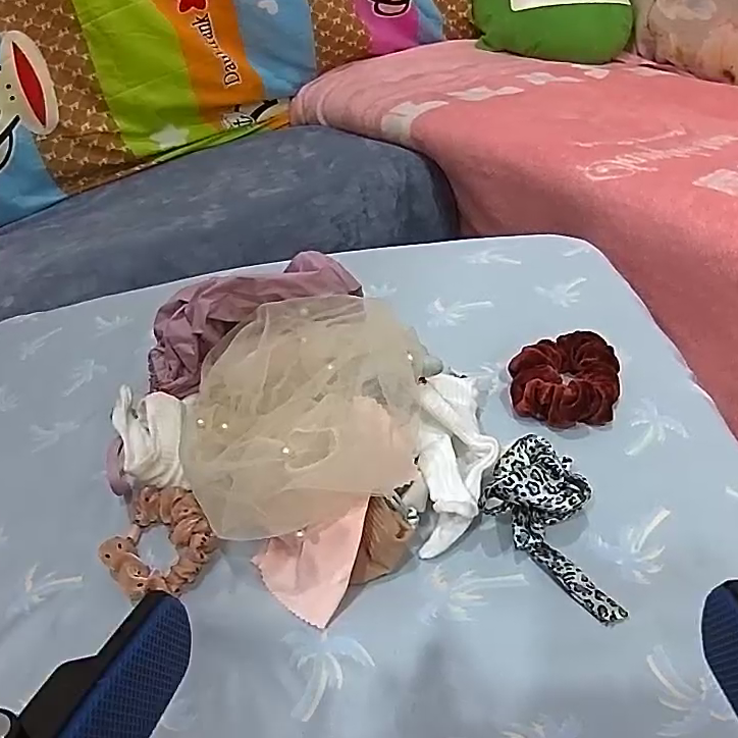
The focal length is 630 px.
### Stitching this image onto the right end of a panorama, would the dark red scrunchie near (572, 389) sit nearer the stitch line than the far edge?
no

### Which half of the frame is the worse place to drop a tool that must not touch the dark red scrunchie near (572, 389), left or right?
right

